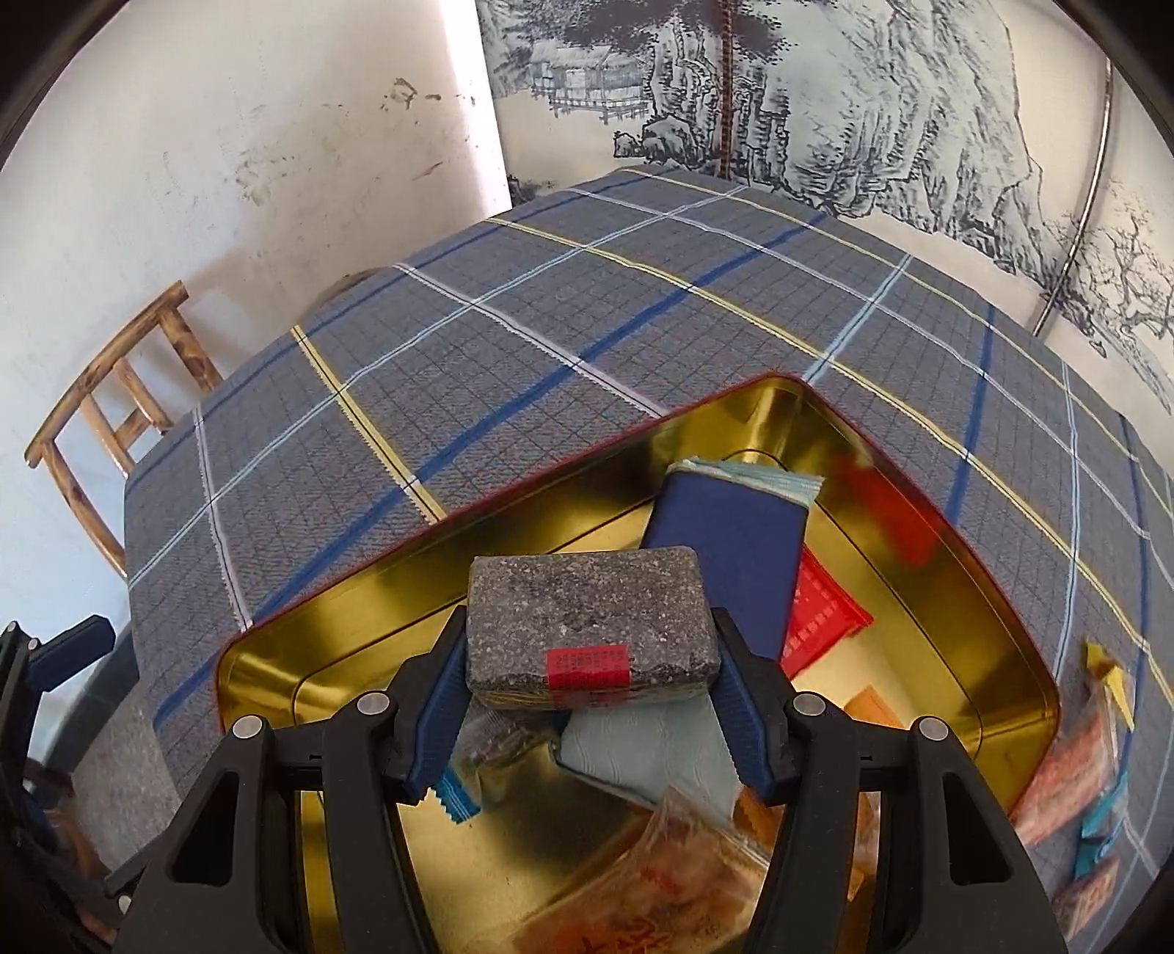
How far does the camera sit from the red label near (x=593, y=667)? A rough figure will do. around 4 inches
How much does the grey block near (x=564, y=630) measure along its longest side? A rough figure will do. around 2 inches
Guess how far the grey block near (x=564, y=630) is from the lens. A rough figure will do. around 4 inches
